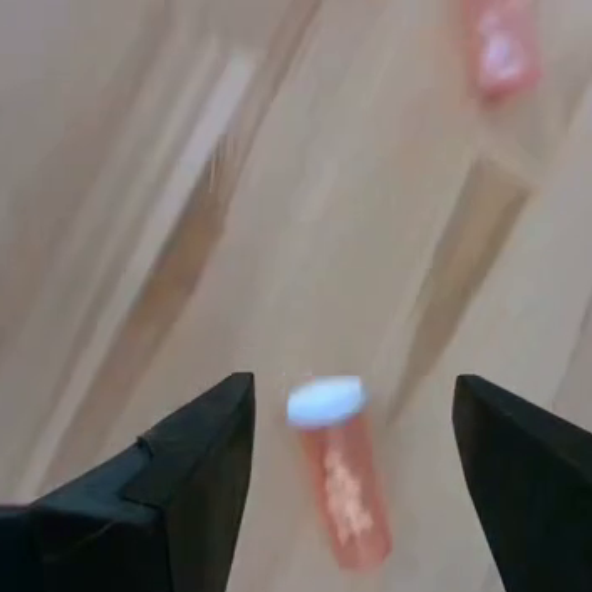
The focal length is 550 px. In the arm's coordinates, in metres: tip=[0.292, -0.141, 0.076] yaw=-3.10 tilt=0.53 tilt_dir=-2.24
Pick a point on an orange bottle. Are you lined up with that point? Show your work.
Orange bottle: at (324, 410)
Spot straight below the gripper: (254, 369)
Error right in the picture ≈ 0.023 m
Error up in the picture ≈ -0.014 m
Picture right, in the arm's axes = (cos(yaw), sin(yaw)) = (cos(-3.10), sin(-3.10)) = (-0.999, -0.042)
Picture up, in the arm's axes = (-sin(yaw), cos(yaw)) = (0.042, -0.999)
Move = error right · picture right + error up · picture up = 0.023 · (-0.999, -0.042) + (-0.014) · (0.042, -0.999) = (-0.024, 0.013) m
Goal = tip + move = (0.292, -0.141) + (-0.024, 0.013) = (0.268, -0.128) m
Distance to move = √((-0.024)² + 0.013²) = 0.027 m
Lined up (within 0.02 m)? 0.027 ≥ 0.02, so no
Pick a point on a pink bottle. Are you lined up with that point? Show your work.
Pink bottle: at (507, 57)
Spot straight below the gripper: (254, 369)
Error right in the picture ≈ 0.109 m
Error up in the picture ≈ 0.131 m
Picture right, in the arm's axes = (cos(yaw), sin(yaw)) = (cos(-3.10), sin(-3.10)) = (-0.999, -0.042)
Picture up, in the arm's axes = (-sin(yaw), cos(yaw)) = (0.042, -0.999)
Move = error right · picture right + error up · picture up = 0.109 · (-0.999, -0.042) + 0.131 · (0.042, -0.999) = (-0.103, -0.135) m
Goal = tip + move = (0.292, -0.141) + (-0.103, -0.135) = (0.189, -0.276) m
Distance to move = √((-0.103)² + (-0.135)²) = 0.170 m
Lined up (within 0.02 m)? 0.170 ≥ 0.02, so no
